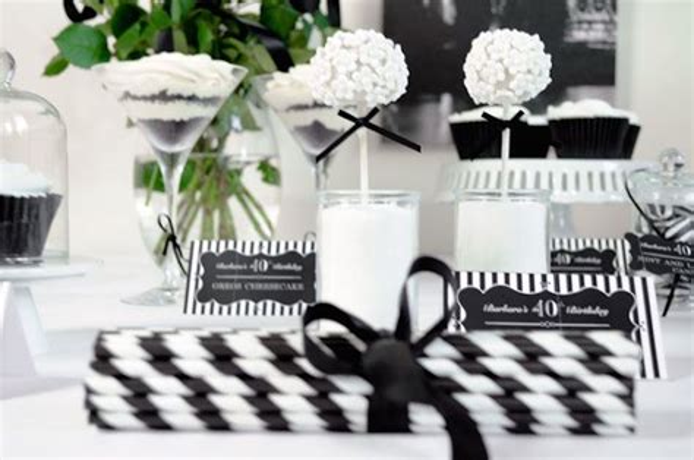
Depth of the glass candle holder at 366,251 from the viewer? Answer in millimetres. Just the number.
722
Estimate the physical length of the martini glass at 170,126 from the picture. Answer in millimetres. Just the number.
173
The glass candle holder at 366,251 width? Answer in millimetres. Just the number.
54
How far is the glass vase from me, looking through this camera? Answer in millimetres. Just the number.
1024
